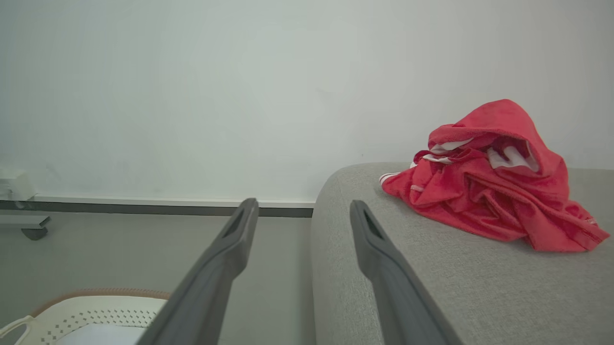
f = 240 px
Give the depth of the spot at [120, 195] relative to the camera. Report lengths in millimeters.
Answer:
797 millimeters
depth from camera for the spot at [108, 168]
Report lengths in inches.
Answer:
29.2 inches
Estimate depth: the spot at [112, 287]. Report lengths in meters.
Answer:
0.587 meters
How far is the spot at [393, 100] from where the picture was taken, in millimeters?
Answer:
659 millimeters
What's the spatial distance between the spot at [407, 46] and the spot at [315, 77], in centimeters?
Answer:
24.7 centimeters
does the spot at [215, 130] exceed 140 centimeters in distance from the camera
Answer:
no
